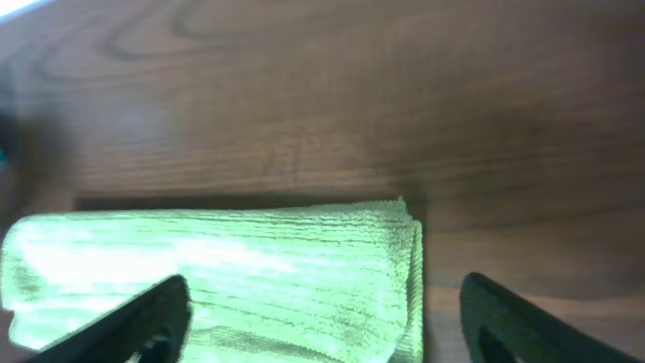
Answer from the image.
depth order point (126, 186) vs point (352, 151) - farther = Point (126, 186)
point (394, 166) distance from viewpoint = 0.192 meters
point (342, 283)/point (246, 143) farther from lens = Point (246, 143)
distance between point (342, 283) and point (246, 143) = 0.122 meters
